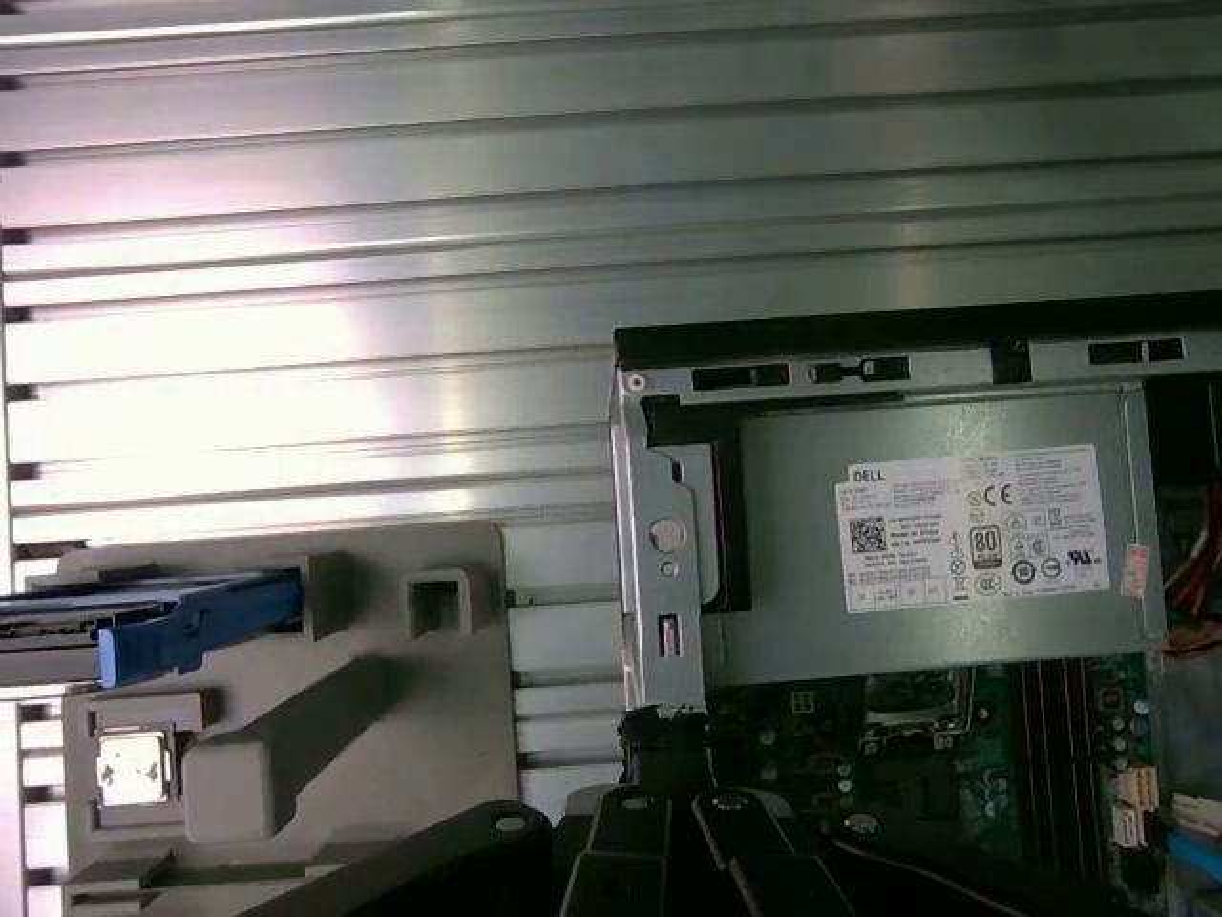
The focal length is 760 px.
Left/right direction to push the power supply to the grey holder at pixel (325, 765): left.
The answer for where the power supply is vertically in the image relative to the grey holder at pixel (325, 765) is up.
